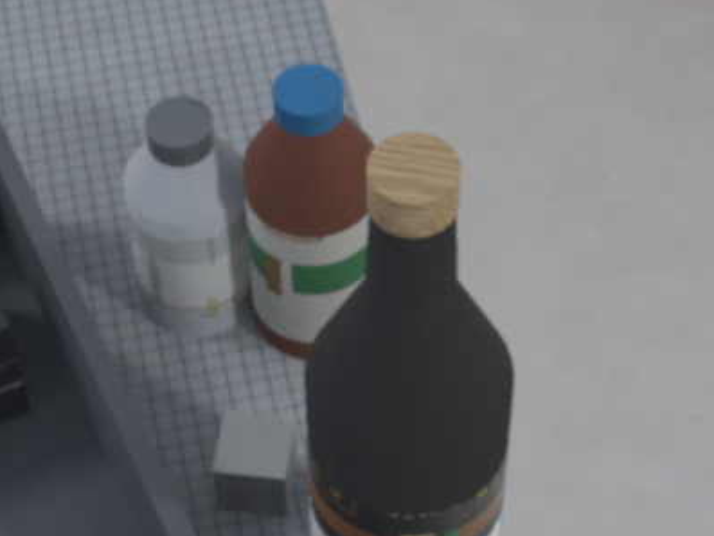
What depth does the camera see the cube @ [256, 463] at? about 90.9 centimetres
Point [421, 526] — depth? about 76.2 centimetres
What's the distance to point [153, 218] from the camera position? about 92.4 centimetres
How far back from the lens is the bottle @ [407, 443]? about 72.3 centimetres
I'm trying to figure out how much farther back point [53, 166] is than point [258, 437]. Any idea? about 13.9 centimetres
